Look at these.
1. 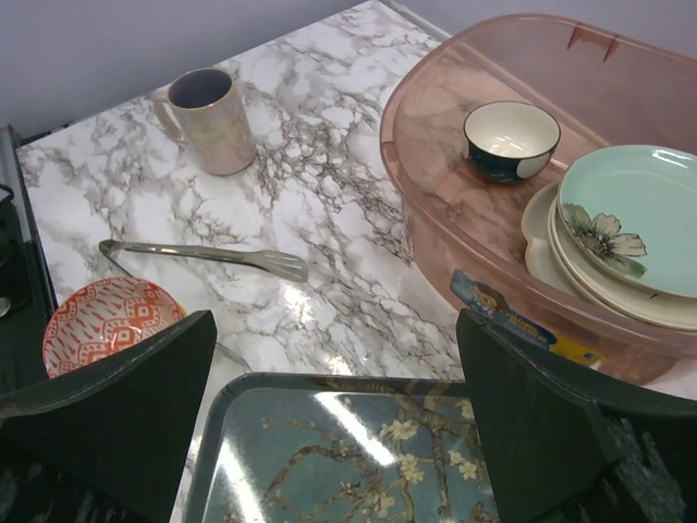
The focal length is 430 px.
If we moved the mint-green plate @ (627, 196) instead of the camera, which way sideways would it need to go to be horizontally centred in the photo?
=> Left.
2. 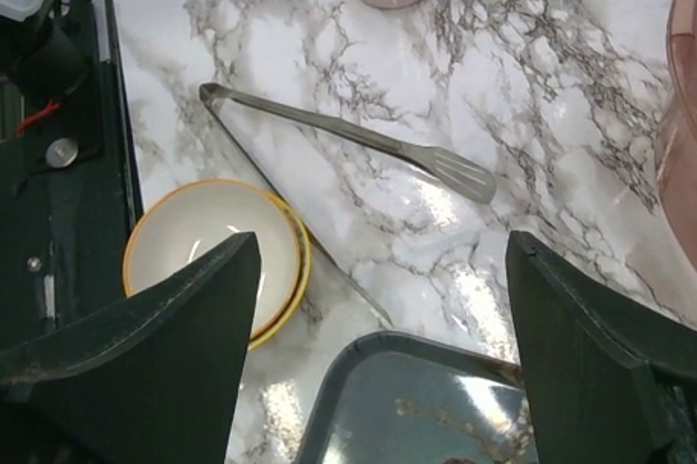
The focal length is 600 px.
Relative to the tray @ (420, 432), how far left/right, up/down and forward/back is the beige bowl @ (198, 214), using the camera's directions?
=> Left: 14.9 cm, up: 14.2 cm, forward: 1.4 cm.
